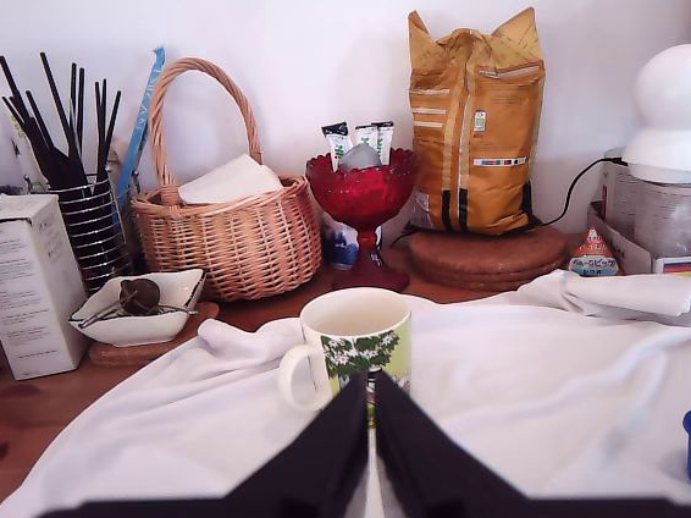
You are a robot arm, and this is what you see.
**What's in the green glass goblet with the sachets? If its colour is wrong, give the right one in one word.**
Red

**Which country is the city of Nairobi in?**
Kenya

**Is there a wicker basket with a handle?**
Yes, there is.

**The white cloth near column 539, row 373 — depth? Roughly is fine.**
460 mm.

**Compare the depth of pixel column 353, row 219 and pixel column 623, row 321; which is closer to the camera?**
Pixel column 623, row 321.

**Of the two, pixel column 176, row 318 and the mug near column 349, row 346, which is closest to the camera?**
The mug near column 349, row 346.

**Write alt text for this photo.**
A gripper reaches toward a patterned mug on a white cloth, with a wicker basket, a red glass goblet and an orange-brown bag behind it.

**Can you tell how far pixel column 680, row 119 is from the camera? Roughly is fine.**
523 mm.

